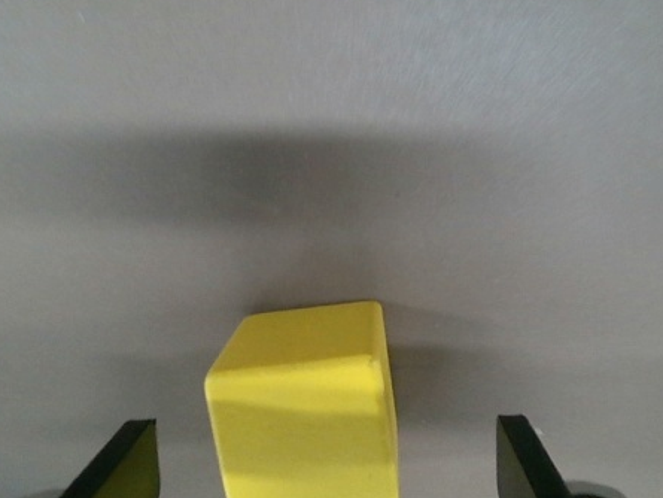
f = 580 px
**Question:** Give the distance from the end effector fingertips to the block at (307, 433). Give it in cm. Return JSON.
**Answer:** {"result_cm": 0.9}

